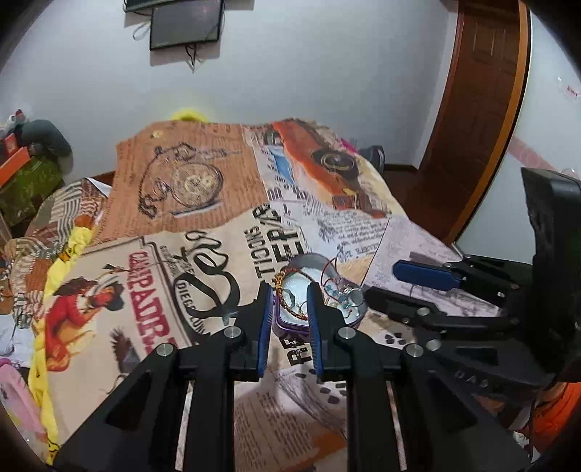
### The spot at (155, 304) — depth in meters? Round it. Reply in plain English.
Roughly 0.21 metres.

### Could you estimate how far the spot at (109, 165) is from the camera in meters? Round it. Reply in plain English.
Estimated at 1.07 metres.

### Tell me how far into the scene the spot at (293, 113) sits, measured from the camera. Answer in meters. Round it. Reply in plain English.
Depth: 1.34 metres.

### What's the as-the-crow-flies distance from the spot at (272, 53) to the spot at (291, 49) in meters? Round it. Reply in plain English.
Close to 0.12 metres.

### Compute the depth of the spot at (291, 49) in camera coordinates. Answer in meters. Round it. Reply in plain English.
That's 1.01 metres.

### Next, the distance between the spot at (293, 113) and the spot at (271, 210). Answer in meters. Round it. Reply in plain English.
Just about 1.20 metres.

### How far does the spot at (109, 165) sit from the spot at (455, 119) in meters? Round it. Reply in plain English.
Roughly 2.71 metres.

### Where along the depth axis is the spot at (455, 119), counting from the camera in meters? Round it. Reply in plain English.
It's 1.35 metres away.

